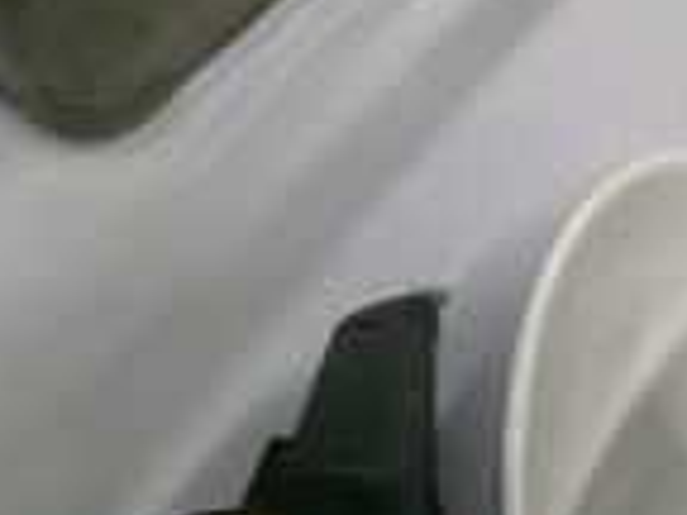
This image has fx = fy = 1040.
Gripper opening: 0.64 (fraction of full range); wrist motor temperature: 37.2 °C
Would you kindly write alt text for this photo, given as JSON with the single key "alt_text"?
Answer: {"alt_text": "Blurry wrist-camera view of a dark gripper tip above a pale surface, beside a rounded white rim and a dark green object in the corner"}
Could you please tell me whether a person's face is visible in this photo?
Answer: No, there isn't one.
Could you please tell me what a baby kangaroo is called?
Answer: A joey.
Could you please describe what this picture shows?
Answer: A blurry close-up shows a dark gripper finger over a pale surface, with the curved rim of a white dish-like object on the right and part of a dark olive-green object in the top left corner.
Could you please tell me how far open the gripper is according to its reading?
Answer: The gripper opening reads 0.64 of its full range.
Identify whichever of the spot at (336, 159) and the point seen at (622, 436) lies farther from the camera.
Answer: the spot at (336, 159)
